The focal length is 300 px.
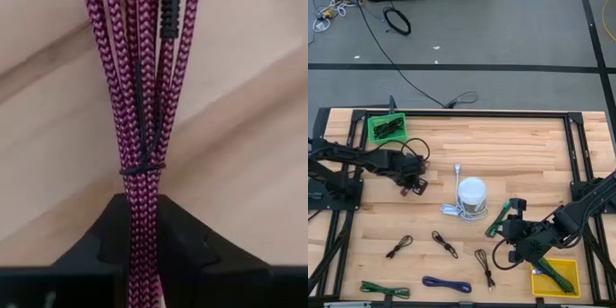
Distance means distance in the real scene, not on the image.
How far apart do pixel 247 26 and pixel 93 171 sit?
0.283 ft

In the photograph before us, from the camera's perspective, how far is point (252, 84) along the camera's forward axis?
13.0 centimetres

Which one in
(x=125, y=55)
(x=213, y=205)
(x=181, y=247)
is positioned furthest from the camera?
(x=213, y=205)

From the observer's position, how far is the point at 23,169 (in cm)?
11.1

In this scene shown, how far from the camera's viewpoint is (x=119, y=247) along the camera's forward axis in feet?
0.214

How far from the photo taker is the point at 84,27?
11.0cm

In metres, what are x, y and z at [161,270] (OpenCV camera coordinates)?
(0.002, 0.035, 0.088)

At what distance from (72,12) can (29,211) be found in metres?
0.079

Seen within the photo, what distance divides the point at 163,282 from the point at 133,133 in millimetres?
45

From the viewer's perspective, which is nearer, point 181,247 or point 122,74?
point 181,247

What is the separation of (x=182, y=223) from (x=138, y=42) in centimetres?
5.7

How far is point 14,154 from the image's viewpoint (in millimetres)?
109

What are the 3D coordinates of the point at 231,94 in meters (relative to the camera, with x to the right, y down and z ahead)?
(0.032, -0.025, 0.128)

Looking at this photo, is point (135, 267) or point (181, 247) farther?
point (135, 267)

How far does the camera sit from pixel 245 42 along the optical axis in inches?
4.99

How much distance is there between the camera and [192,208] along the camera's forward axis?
0.131m

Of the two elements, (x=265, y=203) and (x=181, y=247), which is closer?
(x=181, y=247)

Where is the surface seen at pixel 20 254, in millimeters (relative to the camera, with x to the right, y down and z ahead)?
(-55, 42, 115)

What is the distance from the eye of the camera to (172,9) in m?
0.094

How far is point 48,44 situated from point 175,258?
8.8cm

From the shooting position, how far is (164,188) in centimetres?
12.6

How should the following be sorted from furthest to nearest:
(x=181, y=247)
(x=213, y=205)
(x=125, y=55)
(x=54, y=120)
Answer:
1. (x=213, y=205)
2. (x=54, y=120)
3. (x=125, y=55)
4. (x=181, y=247)

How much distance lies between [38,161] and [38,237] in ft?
0.105
